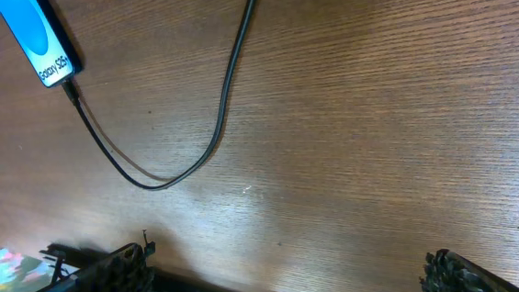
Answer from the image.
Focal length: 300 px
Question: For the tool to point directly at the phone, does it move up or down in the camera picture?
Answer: up

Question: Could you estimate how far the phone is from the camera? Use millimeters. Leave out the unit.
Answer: 274

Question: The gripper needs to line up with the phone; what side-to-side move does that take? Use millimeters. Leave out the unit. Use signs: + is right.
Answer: -245

